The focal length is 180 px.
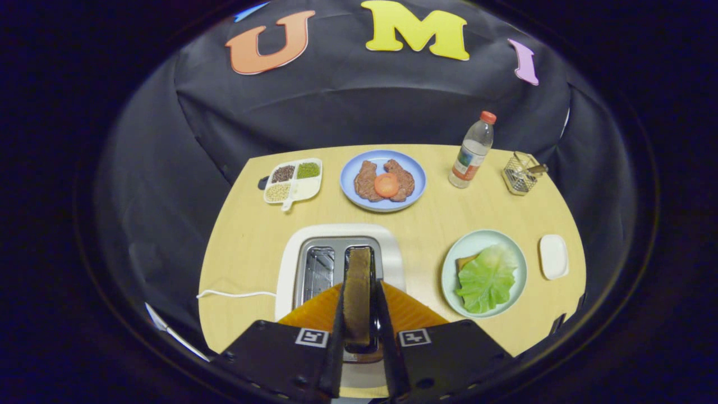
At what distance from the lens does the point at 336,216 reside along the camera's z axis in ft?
1.30

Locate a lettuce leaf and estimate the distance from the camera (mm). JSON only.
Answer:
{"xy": [487, 279], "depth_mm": 239}

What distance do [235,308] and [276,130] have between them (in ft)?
2.15

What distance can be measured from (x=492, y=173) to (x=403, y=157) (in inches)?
11.92

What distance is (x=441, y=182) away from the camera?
1.461ft

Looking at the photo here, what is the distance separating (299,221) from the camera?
1.282ft

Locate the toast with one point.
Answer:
(357, 292)

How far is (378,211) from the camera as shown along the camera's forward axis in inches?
15.65

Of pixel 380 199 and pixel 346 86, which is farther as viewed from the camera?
pixel 346 86

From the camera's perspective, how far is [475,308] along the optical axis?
0.22m

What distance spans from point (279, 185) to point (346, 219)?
21.7 cm

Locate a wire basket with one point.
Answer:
(521, 173)

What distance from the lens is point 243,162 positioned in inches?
24.86

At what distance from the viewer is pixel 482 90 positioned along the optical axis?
42.1 centimetres

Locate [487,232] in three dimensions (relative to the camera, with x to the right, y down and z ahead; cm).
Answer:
(25.4, 6.5, 30.7)

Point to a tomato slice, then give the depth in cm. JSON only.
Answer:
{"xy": [386, 184], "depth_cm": 40.7}

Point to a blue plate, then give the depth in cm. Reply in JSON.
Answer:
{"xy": [350, 168], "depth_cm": 45.8}

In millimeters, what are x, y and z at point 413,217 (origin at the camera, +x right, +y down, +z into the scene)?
(106, 31, 380)

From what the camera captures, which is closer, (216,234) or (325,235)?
(325,235)

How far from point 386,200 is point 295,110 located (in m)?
0.47

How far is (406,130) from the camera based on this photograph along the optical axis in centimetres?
61.5

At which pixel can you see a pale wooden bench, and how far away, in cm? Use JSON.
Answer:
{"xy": [252, 235], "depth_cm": 37.1}
